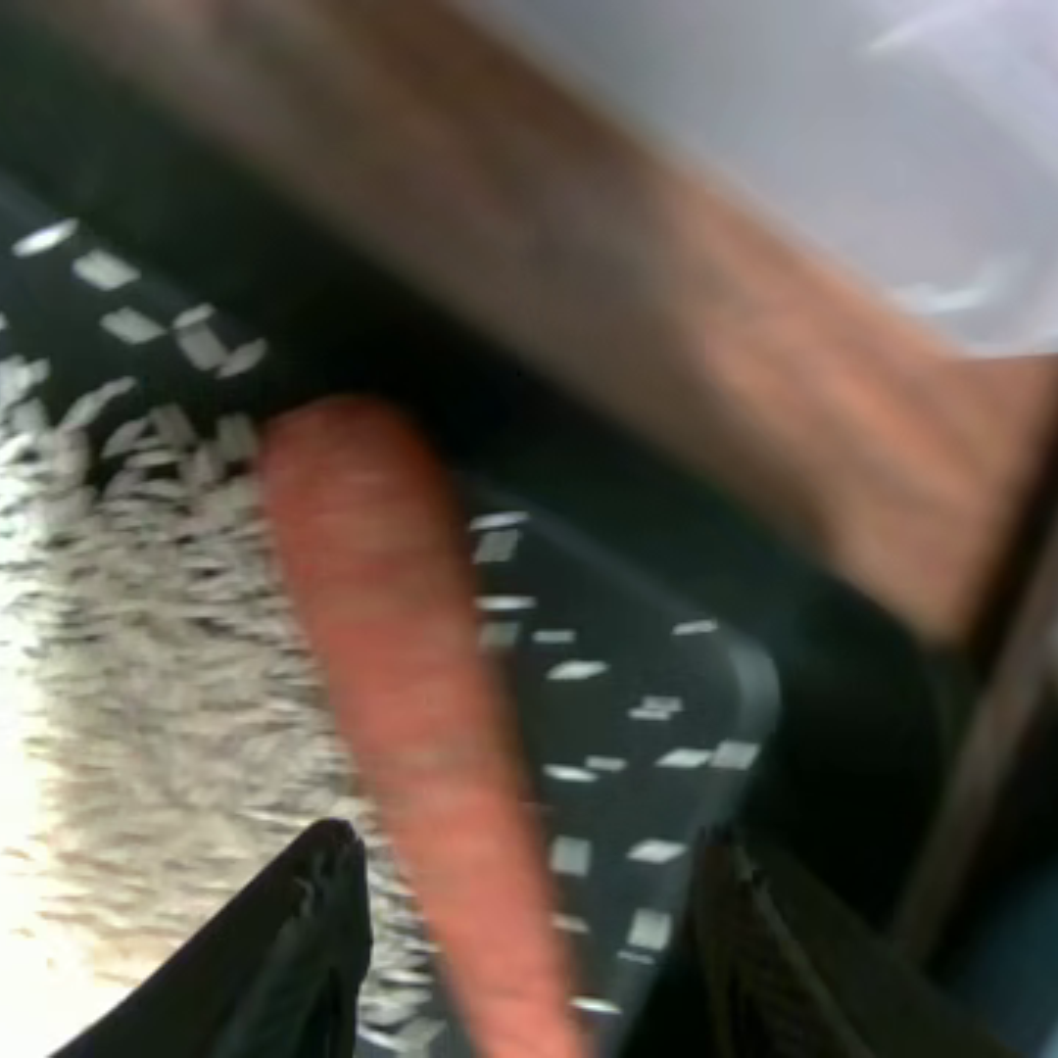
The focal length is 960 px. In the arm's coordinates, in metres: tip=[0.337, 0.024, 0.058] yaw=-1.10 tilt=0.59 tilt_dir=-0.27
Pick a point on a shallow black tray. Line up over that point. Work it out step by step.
Shallow black tray: at (709, 671)
Spot straight below the gripper: (392, 759)
Error right in the image ~ 0.069 m
Error up in the image ~ 0.004 m
Image right, in the arm's axes = (cos(yaw), sin(yaw)) = (cos(-1.10), sin(-1.10)) = (0.454, -0.891)
Image up, in the arm's axes = (-sin(yaw), cos(yaw)) = (0.891, 0.454)
Move = error right * image right + error up * image up = 0.069 * (0.454, -0.891) + 0.004 * (0.891, 0.454) = (0.035, -0.060) m
Goal = tip + move = (0.337, 0.024) + (0.035, -0.060) = (0.372, -0.036) m
Distance to move = sqrt(0.035**2 + (-0.060)**2) = 0.069 m
Already lined up (within 0.02 m)? 0.069 >= 0.02, so no
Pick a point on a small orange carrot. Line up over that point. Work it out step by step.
Small orange carrot: at (415, 703)
Spot straight below the gripper: (392, 759)
Error right in the image ~ 0.003 m
Error up in the image ~ 0.008 m
Image right, in the arm's axes = (cos(yaw), sin(yaw)) = (cos(-1.10), sin(-1.10)) = (0.454, -0.891)
Image up, in the arm's axes = (-sin(yaw), cos(yaw)) = (0.891, 0.454)
Move = error right * image right + error up * image up = 0.003 * (0.454, -0.891) + 0.008 * (0.891, 0.454) = (0.008, 0.001) m
Goal = tip + move = (0.337, 0.024) + (0.008, 0.001) = (0.345, 0.025) m
Distance to move = sqrt(0.008**2 + 0.001**2) = 0.008 m
Already lined up (within 0.02 m)? 0.008 < 0.02, so yes
